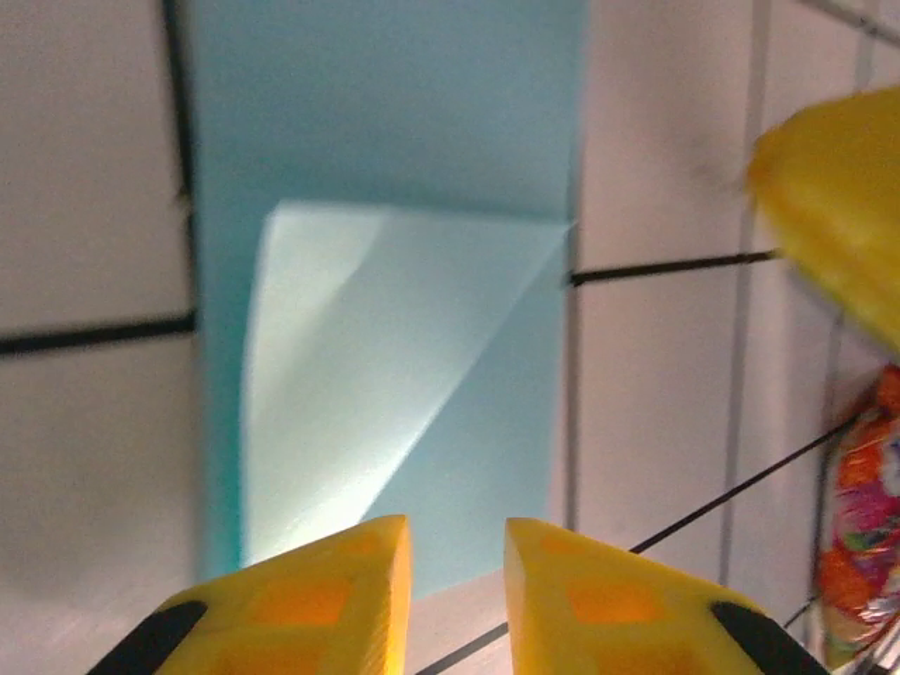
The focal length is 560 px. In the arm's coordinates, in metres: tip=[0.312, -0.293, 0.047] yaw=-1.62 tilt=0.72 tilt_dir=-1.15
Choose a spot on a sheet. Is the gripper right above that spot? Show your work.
Sheet: pixel (395, 156)
Where the gripper would land: (346, 472)
Gap right in the image ≈ 0.014 m
Gap up in the image ≈ 0.070 m
Image right, in the arm's axes = (cos(yaw), sin(yaw)) = (cos(-1.62), sin(-1.62)) = (-0.049, -0.999)
Image up, in the arm's axes = (-sin(yaw), cos(yaw)) = (0.999, -0.049)
Move = gap right × image right + gap up × image up = 0.014 × (-0.049, -0.999) + 0.070 × (0.999, -0.049) = (0.069, -0.017) m
New position = tip + move = (0.312, -0.293) + (0.069, -0.017) = (0.381, -0.310) m
Length of the move = √(0.069² + (-0.017)²) = 0.071 m
Lined up (within 0.02 m)? 0.071 ≥ 0.02, so no
